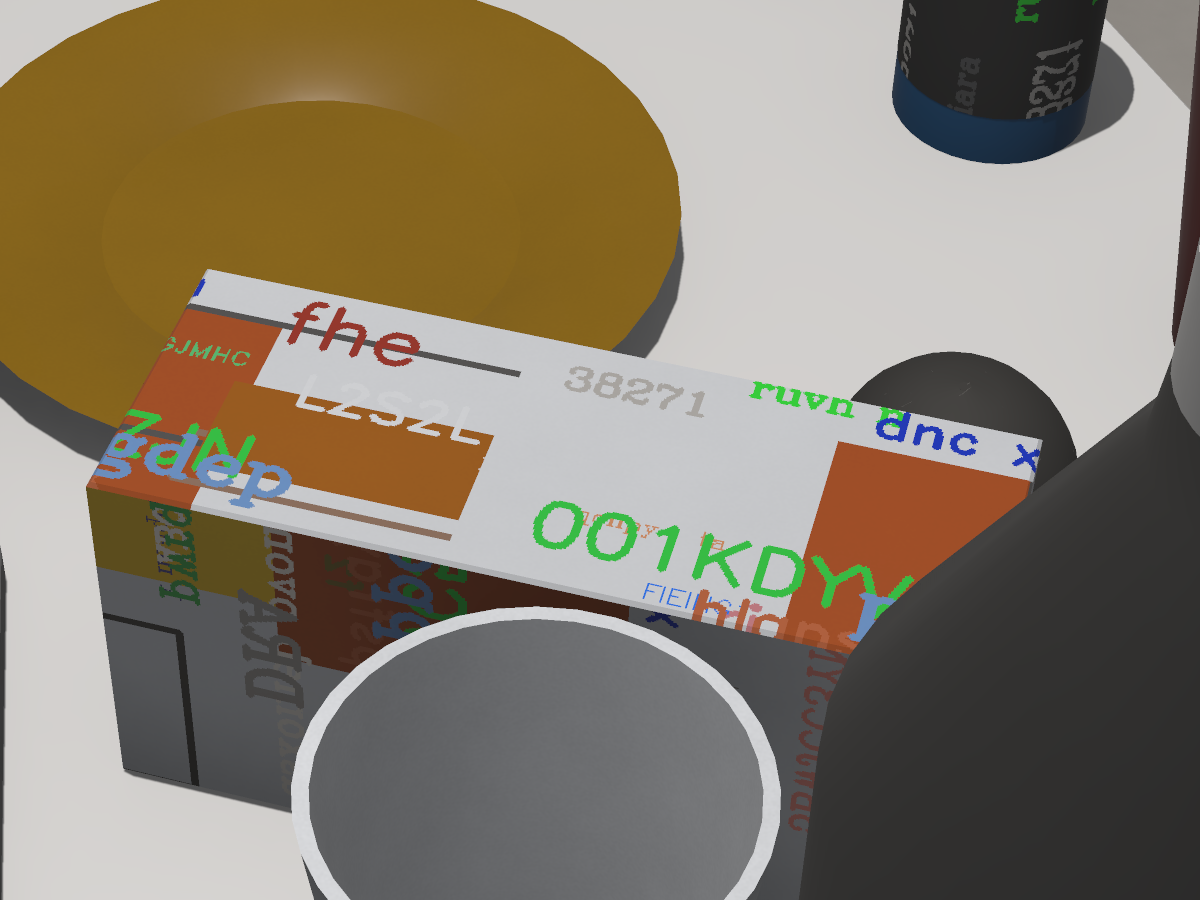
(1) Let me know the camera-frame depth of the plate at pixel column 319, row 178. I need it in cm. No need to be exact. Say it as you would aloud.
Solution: seventy-five centimetres
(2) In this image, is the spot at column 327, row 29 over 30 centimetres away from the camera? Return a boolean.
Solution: true
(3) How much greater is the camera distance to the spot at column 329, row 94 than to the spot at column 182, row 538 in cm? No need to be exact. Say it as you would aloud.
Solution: twenty-two centimetres
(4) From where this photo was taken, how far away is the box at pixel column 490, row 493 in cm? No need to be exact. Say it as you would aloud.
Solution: fifty-six centimetres
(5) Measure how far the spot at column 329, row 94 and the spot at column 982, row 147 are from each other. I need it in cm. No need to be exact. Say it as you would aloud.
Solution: seventeen centimetres
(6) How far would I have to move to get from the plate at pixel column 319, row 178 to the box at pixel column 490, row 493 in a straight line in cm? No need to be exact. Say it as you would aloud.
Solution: twenty-two centimetres
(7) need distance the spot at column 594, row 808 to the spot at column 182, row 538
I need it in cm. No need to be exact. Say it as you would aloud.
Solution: nine centimetres
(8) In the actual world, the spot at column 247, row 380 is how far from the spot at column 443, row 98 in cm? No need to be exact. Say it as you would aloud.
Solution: twenty-one centimetres
